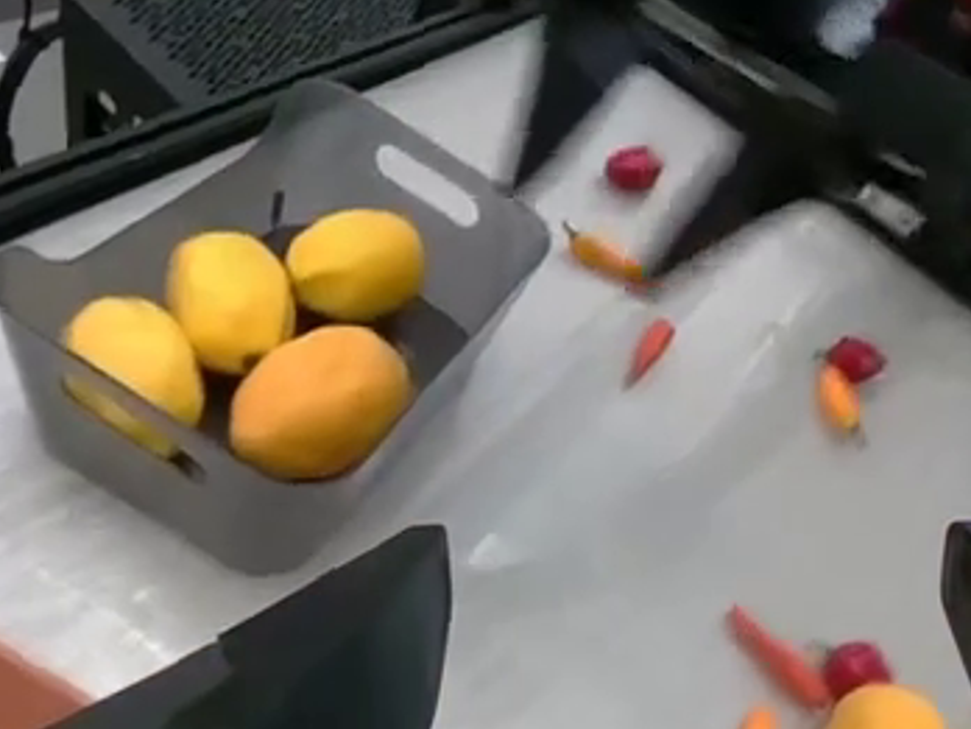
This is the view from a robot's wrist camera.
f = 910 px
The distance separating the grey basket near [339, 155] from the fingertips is 15.0 inches.
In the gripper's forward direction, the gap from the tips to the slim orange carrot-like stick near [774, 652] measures 10.2 inches.
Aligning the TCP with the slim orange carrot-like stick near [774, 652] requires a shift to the right.
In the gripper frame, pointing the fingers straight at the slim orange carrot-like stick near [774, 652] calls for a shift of 2.5 inches right and 7.4 inches down.
